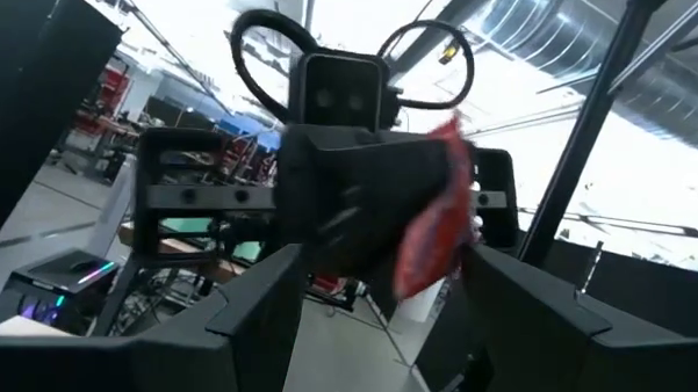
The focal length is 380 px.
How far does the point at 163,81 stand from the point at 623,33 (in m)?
5.404

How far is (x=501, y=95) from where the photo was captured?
3805mm

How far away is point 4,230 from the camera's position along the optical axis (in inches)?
112.85

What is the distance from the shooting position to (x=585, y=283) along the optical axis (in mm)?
2597

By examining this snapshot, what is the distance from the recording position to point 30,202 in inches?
139.93

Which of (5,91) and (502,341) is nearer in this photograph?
(502,341)

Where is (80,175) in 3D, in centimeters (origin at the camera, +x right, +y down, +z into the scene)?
(-352.7, -26.8, 495.8)

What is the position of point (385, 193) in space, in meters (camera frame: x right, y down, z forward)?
(0.011, -0.001, 0.112)

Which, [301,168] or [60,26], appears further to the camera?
[60,26]

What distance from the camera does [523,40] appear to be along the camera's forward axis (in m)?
2.604

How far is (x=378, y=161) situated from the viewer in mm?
116

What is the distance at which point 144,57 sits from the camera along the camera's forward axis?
4968mm

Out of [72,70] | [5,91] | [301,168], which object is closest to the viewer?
[301,168]

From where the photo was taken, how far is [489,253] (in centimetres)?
9.6

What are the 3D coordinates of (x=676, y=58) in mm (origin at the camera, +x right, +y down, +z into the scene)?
(2122, -892, 2375)

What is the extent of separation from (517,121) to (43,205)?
4809 mm

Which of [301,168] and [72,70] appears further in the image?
[72,70]

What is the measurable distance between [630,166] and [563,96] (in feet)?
2.760

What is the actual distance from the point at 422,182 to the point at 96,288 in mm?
1935

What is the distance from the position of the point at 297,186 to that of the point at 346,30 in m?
3.945

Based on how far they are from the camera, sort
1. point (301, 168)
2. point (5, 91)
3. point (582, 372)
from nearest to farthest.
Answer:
point (582, 372)
point (301, 168)
point (5, 91)

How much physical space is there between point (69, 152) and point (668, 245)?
6.641 m

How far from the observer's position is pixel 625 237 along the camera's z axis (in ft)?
10.881
